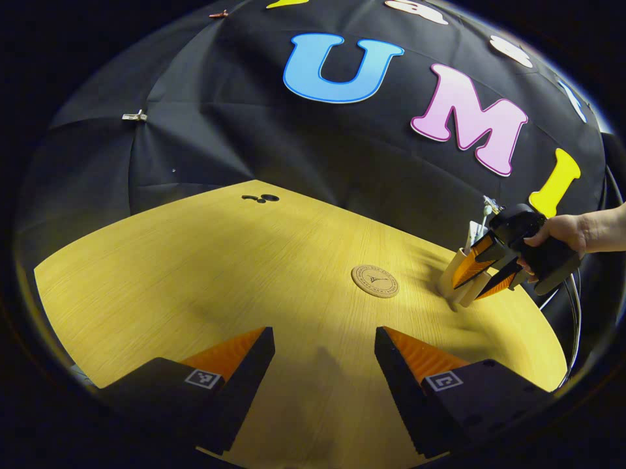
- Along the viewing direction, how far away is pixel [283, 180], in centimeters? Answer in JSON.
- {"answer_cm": 65.2}
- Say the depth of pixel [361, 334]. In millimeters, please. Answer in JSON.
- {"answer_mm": 217}
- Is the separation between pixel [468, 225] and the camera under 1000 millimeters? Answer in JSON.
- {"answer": true}
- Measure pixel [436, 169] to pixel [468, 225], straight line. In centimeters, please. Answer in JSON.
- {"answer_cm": 24.4}
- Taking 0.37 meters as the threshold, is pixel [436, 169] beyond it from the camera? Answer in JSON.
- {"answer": true}
